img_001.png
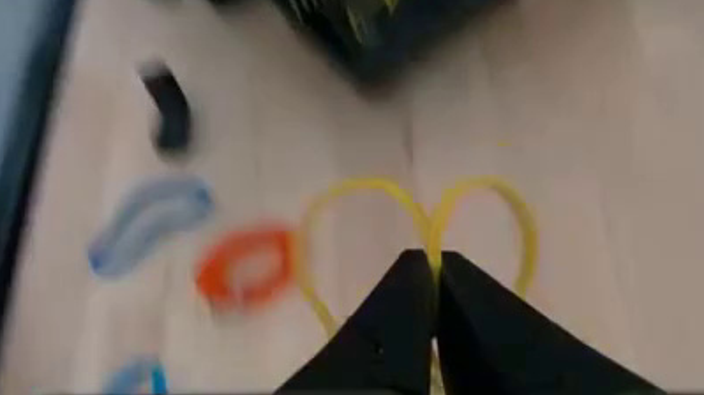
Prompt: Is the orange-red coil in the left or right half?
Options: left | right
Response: left

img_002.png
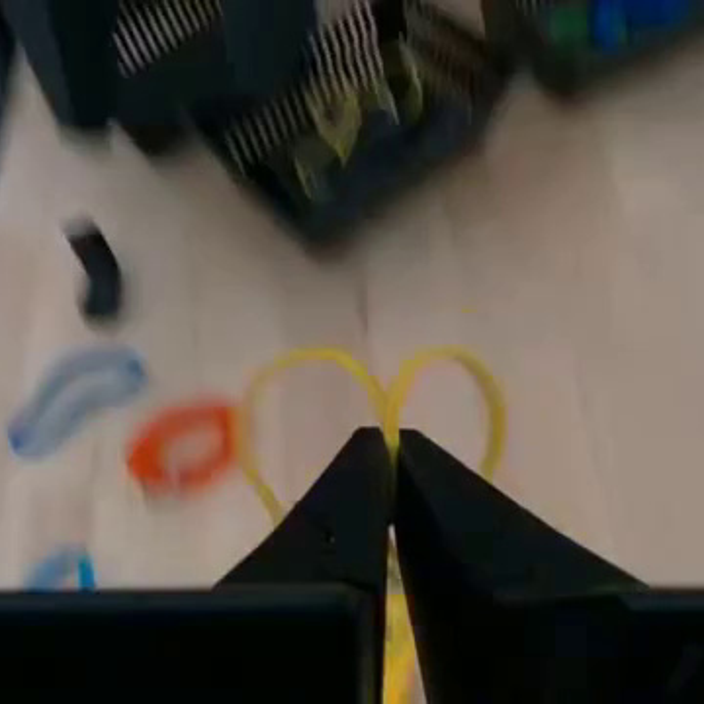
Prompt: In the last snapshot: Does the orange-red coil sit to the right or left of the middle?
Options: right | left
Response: left

